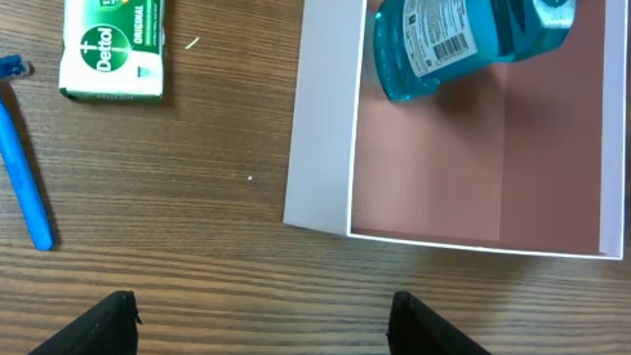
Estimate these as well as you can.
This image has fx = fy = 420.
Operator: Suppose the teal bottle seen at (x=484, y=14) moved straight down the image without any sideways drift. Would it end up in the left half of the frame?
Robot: no
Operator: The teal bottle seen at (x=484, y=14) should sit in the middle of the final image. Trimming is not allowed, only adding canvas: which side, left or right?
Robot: right
